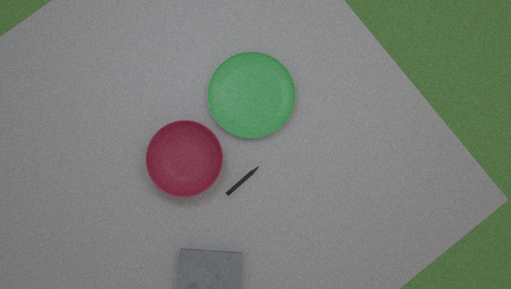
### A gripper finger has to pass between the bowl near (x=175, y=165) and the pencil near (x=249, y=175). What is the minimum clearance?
around 45 mm

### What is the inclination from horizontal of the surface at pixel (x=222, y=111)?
around 13°

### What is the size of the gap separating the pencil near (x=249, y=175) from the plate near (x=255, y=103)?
around 65 mm

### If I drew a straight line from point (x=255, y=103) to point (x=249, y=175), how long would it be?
around 173 mm

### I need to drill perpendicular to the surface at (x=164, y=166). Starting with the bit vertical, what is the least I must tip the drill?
around 28°

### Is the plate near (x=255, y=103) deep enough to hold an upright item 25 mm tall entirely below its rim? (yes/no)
no

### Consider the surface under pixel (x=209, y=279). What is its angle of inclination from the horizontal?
around 0°

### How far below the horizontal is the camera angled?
around 85°

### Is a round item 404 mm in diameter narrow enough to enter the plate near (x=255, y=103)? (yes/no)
no

